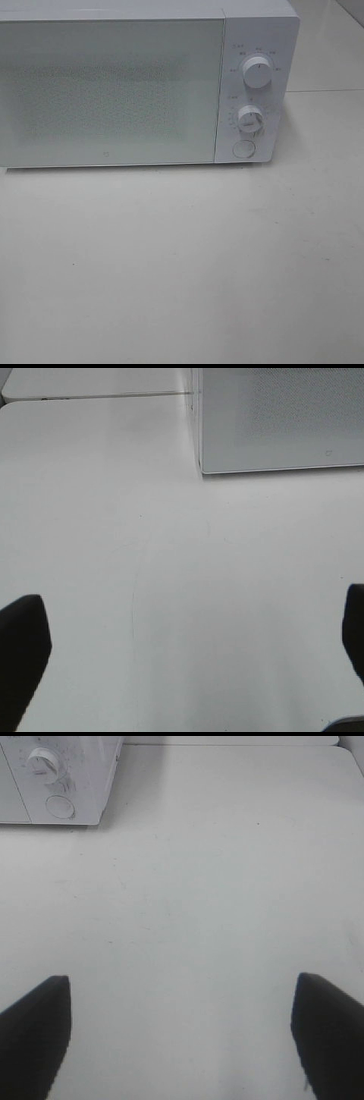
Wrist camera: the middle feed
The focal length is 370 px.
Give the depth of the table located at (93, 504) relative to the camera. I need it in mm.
around 521 millimetres
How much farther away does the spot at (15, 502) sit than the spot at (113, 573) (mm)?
around 87 millimetres
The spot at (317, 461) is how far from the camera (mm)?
around 520 millimetres
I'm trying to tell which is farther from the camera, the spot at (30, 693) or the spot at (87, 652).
the spot at (87, 652)
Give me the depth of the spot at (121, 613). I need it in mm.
around 412 millimetres
